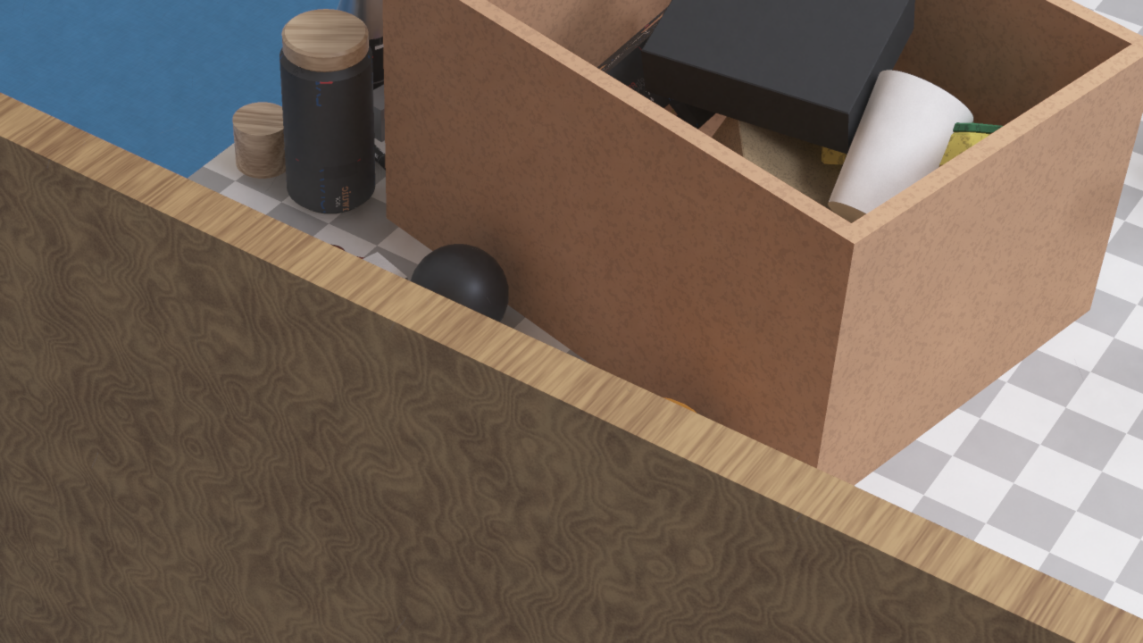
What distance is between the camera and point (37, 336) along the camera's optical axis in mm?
845

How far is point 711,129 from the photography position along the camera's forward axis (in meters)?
1.63

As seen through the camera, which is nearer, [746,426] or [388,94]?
[746,426]

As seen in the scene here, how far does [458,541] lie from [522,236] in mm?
665

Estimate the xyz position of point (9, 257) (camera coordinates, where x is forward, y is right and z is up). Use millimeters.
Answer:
(825, -217, 25)

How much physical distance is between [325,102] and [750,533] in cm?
84.7

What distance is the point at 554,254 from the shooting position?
4.584 feet

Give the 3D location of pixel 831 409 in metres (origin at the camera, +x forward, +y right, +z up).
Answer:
(1.267, 0.154, -0.052)

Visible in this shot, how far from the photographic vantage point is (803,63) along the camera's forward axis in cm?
138.1

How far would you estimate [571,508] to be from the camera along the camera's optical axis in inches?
28.24

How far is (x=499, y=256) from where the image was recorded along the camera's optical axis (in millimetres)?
1446

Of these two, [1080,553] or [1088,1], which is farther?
[1088,1]

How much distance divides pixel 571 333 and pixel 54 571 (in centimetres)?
54.0

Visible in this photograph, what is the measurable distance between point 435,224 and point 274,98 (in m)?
1.59

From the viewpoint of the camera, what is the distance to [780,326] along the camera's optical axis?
1259 mm

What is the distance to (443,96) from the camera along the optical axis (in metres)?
1.41

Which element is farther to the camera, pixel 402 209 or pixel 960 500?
pixel 402 209
